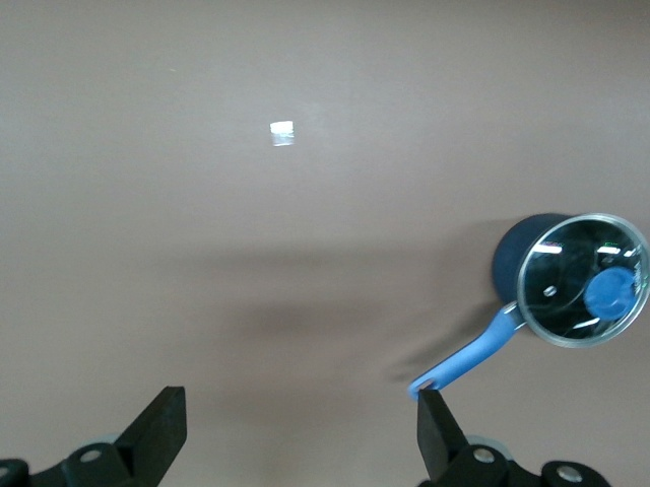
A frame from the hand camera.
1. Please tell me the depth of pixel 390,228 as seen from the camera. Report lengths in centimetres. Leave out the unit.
55.1
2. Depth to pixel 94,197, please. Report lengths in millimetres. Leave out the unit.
525
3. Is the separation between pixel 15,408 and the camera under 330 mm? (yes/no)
No.
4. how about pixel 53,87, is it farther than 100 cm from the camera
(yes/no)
No.
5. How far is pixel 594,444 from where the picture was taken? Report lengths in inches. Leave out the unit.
24.6
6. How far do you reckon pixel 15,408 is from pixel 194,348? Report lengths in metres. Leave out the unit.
0.283
